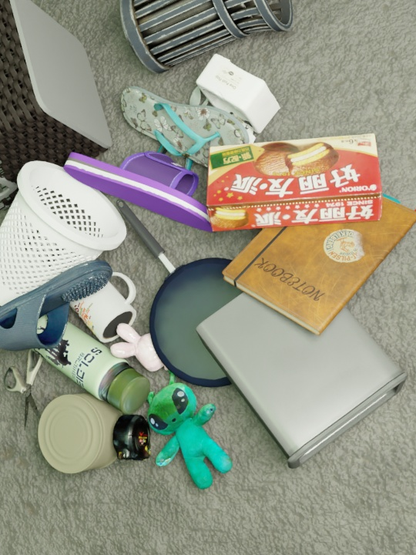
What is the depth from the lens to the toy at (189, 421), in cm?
107.8
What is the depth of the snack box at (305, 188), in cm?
99.0
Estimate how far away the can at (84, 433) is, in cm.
115.3
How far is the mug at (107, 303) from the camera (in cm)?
115.6
